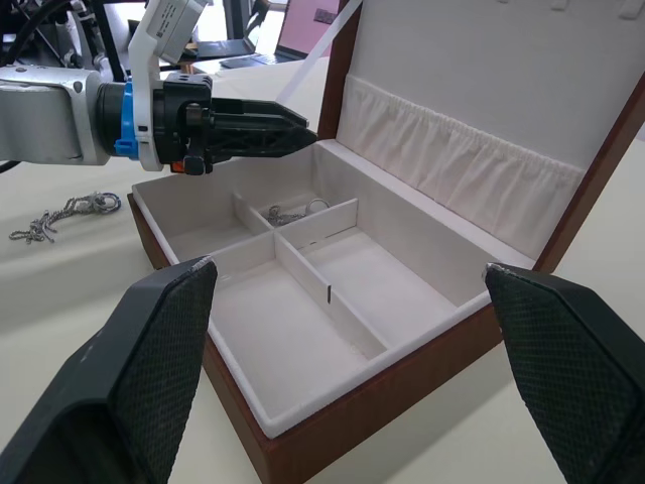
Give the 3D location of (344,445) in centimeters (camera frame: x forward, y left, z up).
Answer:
(19.0, -1.0, -9.8)

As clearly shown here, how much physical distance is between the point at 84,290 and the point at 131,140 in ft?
0.390

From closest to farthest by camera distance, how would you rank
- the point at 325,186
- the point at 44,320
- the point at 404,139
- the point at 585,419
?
the point at 585,419 < the point at 44,320 < the point at 404,139 < the point at 325,186

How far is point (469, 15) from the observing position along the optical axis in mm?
250

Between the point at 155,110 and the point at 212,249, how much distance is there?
0.381 ft

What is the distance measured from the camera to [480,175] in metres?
0.263

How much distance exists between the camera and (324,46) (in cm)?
31.8

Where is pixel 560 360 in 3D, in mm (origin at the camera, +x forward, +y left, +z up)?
(73, -44, -22)

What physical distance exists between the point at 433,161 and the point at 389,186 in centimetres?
3.7

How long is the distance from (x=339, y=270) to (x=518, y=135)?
150mm

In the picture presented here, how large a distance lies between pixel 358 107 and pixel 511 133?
14.2cm

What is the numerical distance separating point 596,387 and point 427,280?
22.8 centimetres

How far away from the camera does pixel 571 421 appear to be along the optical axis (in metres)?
0.070

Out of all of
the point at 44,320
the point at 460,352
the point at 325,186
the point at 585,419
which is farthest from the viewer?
the point at 325,186

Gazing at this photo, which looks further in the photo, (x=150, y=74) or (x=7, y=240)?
(x=7, y=240)

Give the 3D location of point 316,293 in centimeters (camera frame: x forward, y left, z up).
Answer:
(26.9, 0.4, -3.5)

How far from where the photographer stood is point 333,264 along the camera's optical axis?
30.3 centimetres

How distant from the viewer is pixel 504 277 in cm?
9.5

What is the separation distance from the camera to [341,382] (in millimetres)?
167

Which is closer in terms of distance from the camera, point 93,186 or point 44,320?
point 44,320

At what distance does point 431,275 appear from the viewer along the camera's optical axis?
286 millimetres

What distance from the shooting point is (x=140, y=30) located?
0.709ft

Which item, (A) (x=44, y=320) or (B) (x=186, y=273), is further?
(A) (x=44, y=320)
